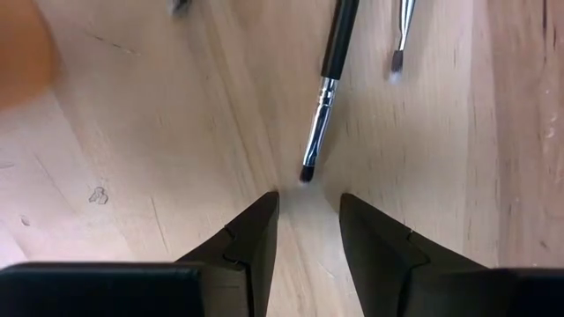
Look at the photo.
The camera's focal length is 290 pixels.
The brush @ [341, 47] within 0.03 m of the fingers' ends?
No.
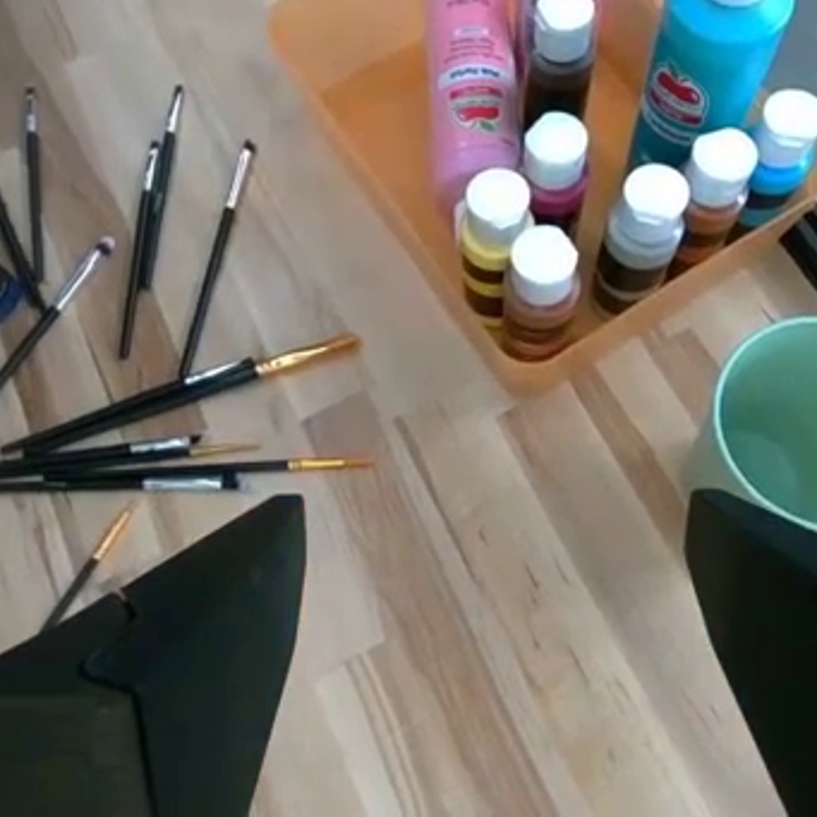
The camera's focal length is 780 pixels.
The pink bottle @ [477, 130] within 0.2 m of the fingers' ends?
No.
